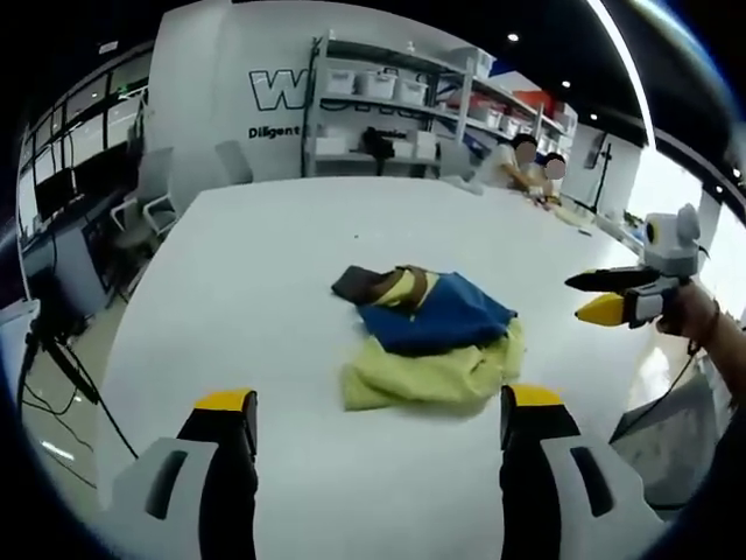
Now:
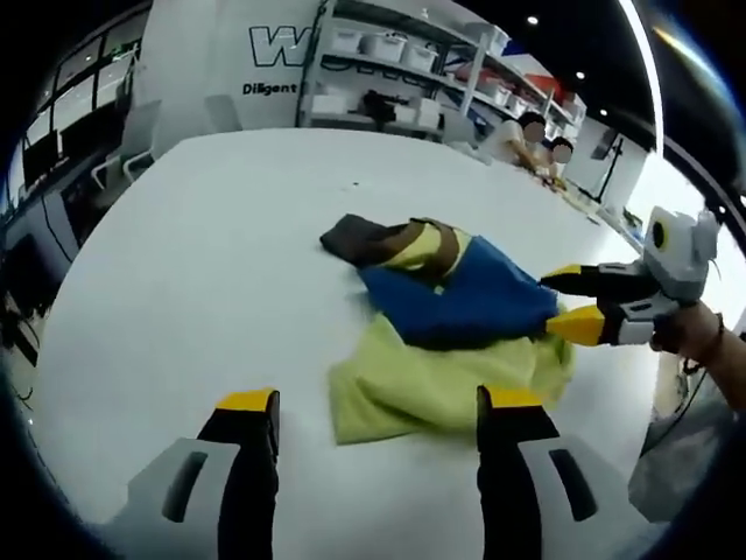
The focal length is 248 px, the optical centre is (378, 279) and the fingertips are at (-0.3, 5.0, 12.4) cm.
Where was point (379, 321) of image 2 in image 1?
[371, 339]
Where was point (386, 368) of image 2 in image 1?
[375, 366]
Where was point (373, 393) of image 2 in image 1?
[368, 380]
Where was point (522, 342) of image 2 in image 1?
[470, 349]
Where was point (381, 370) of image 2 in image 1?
[372, 367]
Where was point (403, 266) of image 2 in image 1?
[387, 304]
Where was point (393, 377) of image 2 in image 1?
[380, 371]
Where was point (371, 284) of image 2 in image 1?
[365, 317]
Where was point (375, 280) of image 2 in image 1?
[368, 314]
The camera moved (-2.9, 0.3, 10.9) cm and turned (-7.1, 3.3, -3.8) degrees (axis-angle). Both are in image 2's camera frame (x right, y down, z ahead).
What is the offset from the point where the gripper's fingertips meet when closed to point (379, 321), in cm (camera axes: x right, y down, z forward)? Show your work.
In image 1: (371, 339)
Lens distortion: small
Corrected for the turn = (371, 339) rotated by (7.1, -3.3, 3.8) degrees = (354, 306)
Shift in x = 354 − 379 = -25 px
Pixels from centre = 354 − 378 = -24 px
Depth = (focal length × move right − pixels from centre × move ahead) ÷ shift = (248 × (-2.9) − (-24) × 10.9) ÷ (-25) = (-719.2 − (-261.6)) ÷ (-25) = -457.6 ÷ (-25) = 18.3 cm
Right of the camera = (x − centre x) × depth ÷ focal length = (379 − 378) × 18.3 ÷ 248 = 0.1 cm
Down from the camera = (y − centre y) × depth ÷ focal length = (321 − 279) × 18.3 ÷ 248 = 3.1 cm
From the fingertips = (right, down, depth) − fingertips = (0.1, 3.1, 18.3) − (-0.3, 5.0, 12.4) = (0.4, -1.9, 5.9) cm
Between the fingers? no
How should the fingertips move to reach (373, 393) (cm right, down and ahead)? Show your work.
In image 1: (368, 380)
Lens distortion: small
Corrected for the turn = (368, 380) rotated by (7.1, -3.3, 3.8) degrees = (349, 345)
Shift in y = 345 − 393 = -48 px
Pixels from centre = 345 − 279 = 66 px
Depth = (focal length × move down − pixels from centre × move ahead) ÷ shift = (248 × 0.3 − 66 × 10.9) ÷ (-48) = (74.4 − 719.4) ÷ (-48) = -645 ÷ (-48) = 13.4 cm
Right of the camera ≈ -0.3 cm
Down from the camera ≈ 6.7 cm
From the fingertips = (right, down, depth) − fingertips = (-0.3, 6.7, 13.4) − (-0.3, 5.0, 12.4) = (0.0, 1.7, 1.0) cm
Between the fingers? maybe
